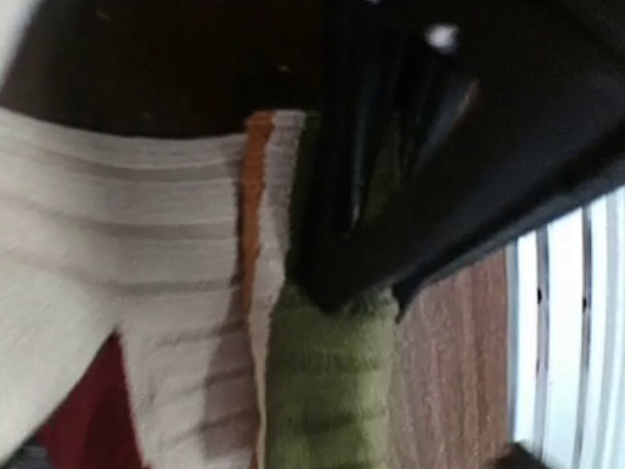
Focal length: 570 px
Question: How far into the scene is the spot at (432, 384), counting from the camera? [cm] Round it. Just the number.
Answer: 17

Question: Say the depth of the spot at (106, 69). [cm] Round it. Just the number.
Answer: 11

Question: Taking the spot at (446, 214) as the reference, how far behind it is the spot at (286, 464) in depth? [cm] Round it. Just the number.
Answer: 3

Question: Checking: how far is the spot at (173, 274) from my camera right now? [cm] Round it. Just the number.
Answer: 12

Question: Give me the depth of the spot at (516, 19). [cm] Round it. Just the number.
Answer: 6

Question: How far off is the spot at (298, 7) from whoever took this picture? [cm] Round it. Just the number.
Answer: 13

